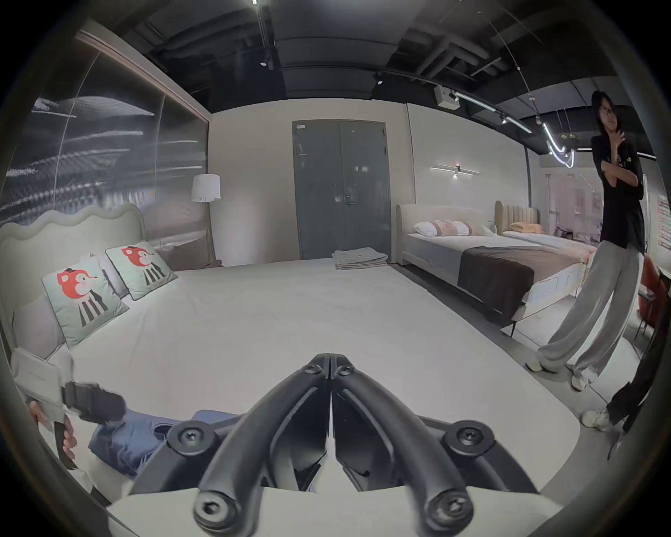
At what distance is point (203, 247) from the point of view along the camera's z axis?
2373 millimetres

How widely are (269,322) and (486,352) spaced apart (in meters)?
0.613

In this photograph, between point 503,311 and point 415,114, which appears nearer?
point 503,311

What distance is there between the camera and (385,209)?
2929 mm

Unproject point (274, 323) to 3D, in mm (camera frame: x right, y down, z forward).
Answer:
(-186, 164, 568)

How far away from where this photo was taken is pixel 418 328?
1.666 feet

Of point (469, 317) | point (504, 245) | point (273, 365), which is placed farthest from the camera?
point (504, 245)

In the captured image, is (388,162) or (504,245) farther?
(388,162)

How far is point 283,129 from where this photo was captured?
242.7 cm

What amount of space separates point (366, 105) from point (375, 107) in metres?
0.158

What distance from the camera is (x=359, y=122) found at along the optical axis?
2522 millimetres

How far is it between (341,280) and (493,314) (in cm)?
137.9

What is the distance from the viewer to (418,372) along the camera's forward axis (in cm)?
35.4

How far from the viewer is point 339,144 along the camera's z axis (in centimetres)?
259.4

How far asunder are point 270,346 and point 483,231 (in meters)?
3.380

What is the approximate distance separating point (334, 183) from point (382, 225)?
978mm

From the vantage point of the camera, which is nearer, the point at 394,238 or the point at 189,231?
the point at 189,231

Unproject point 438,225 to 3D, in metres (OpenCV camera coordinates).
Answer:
(1.439, -0.616, 2.513)

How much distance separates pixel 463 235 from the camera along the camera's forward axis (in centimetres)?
248.7

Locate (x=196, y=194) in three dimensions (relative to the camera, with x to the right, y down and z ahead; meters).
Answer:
(-1.599, -0.856, 1.813)

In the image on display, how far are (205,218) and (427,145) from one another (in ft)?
12.128

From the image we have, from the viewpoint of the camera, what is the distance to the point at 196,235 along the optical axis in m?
2.204

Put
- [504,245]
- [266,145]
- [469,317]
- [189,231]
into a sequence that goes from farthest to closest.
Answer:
[266,145]
[189,231]
[504,245]
[469,317]
